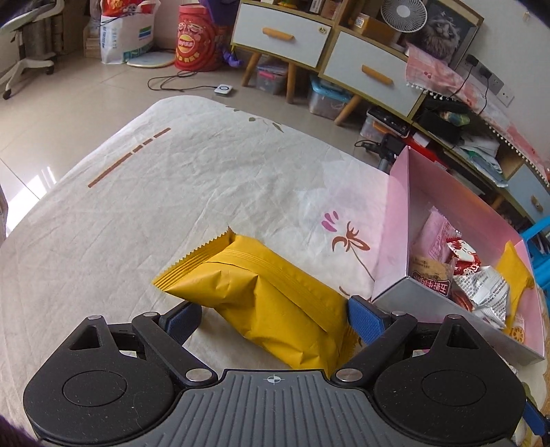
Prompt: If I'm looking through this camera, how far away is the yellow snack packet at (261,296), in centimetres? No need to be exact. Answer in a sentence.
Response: The distance between the lens and the yellow snack packet at (261,296) is 12 cm.

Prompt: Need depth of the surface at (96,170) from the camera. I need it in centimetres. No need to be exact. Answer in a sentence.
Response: The range from the camera to the surface at (96,170) is 19 cm.

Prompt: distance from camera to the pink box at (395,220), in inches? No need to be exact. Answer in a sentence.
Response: The range from the camera to the pink box at (395,220) is 8 in.

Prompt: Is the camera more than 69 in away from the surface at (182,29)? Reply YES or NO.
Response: NO

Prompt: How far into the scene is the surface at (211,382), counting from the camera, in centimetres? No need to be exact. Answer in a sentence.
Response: Relative to the camera, the surface at (211,382) sits at a depth of 6 cm.

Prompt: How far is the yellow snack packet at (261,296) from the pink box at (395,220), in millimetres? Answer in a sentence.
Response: Taking depth into account, the yellow snack packet at (261,296) and the pink box at (395,220) are 150 mm apart.

